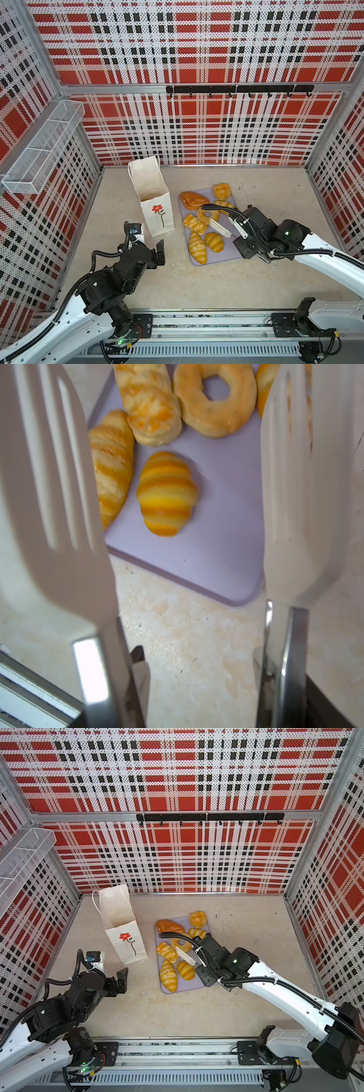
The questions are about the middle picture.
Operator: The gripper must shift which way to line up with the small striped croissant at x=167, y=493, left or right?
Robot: left
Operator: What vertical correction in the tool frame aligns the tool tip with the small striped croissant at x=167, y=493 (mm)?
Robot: up 33 mm
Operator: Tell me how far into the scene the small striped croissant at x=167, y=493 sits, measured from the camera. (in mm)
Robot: 215 mm
